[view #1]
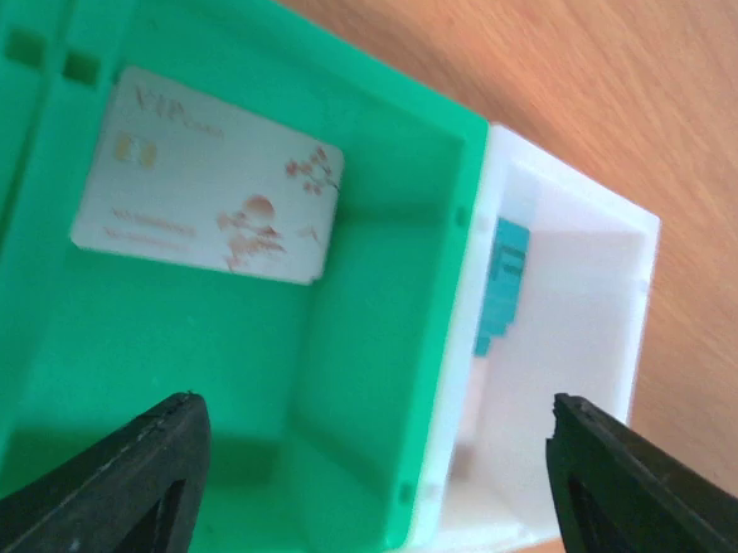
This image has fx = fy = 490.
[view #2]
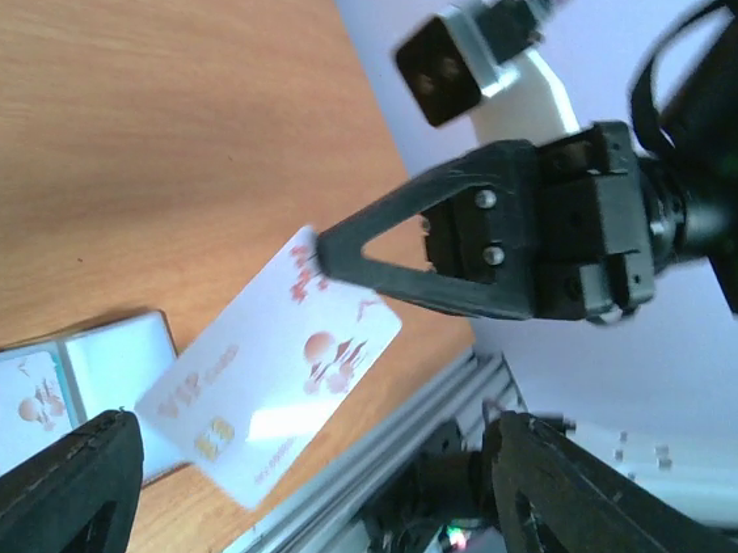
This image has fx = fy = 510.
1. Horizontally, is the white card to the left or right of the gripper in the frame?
left
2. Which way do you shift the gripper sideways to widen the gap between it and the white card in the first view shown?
right
